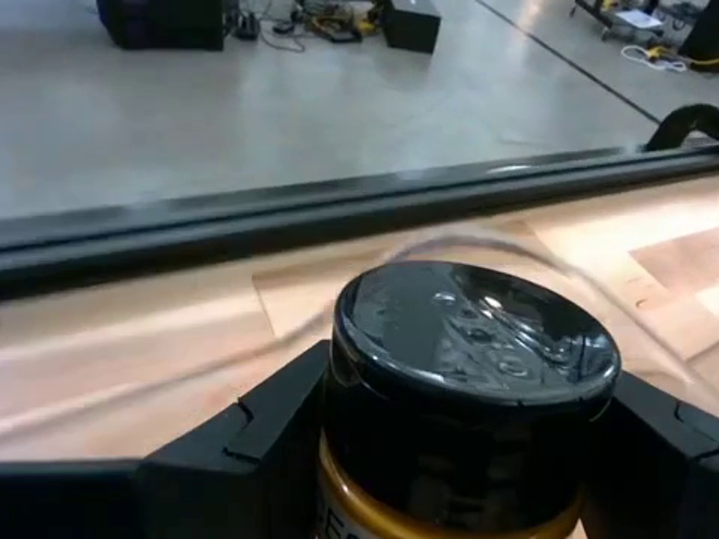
How much farther away does the spot at (186, 312) sit than the jar at (471, 373)?

approximately 5.8 inches

Pick the farther one: the lid at (351, 479) or the spot at (282, 279).

the spot at (282, 279)

Distance, the jar at (471, 373) to the lid at (351, 479)?

approximately 1.0 inches

